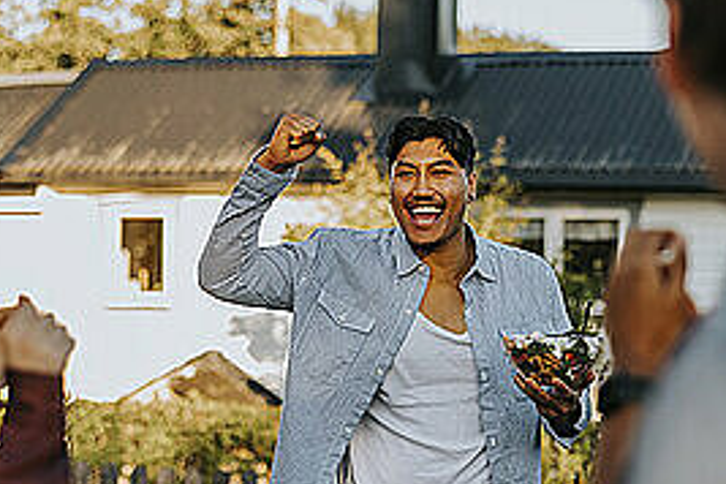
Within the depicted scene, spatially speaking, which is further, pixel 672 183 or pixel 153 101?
pixel 153 101

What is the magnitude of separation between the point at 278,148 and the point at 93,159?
19.3 meters

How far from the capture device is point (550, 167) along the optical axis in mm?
21078

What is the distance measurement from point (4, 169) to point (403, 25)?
239 inches

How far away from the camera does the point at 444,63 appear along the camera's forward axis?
2270cm

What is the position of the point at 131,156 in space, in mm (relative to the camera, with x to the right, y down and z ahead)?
(-3206, -1185, 23399)

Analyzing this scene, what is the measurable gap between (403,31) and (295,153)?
17.9 m

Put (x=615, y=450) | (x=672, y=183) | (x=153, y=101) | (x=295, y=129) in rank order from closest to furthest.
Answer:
(x=615, y=450), (x=295, y=129), (x=672, y=183), (x=153, y=101)

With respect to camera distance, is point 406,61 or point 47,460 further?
point 406,61

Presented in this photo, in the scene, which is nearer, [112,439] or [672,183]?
[112,439]

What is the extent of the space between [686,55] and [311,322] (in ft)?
11.9

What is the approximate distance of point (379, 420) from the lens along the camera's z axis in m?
4.72

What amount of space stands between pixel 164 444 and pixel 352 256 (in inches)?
333

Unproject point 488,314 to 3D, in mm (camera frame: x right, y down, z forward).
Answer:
(358, 206, 4793)

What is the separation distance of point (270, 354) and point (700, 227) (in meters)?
5.60

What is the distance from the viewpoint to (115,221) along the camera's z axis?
23553 mm

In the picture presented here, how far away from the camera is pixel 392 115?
22161 mm

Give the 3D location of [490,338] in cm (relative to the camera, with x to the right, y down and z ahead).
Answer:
(36, 27, 476)

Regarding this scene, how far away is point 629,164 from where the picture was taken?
68.5ft

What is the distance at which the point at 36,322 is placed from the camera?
2.49m

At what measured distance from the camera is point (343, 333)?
15.6 ft

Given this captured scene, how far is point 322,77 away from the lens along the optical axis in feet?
78.6

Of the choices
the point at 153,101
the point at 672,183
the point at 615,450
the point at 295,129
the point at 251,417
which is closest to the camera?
the point at 615,450
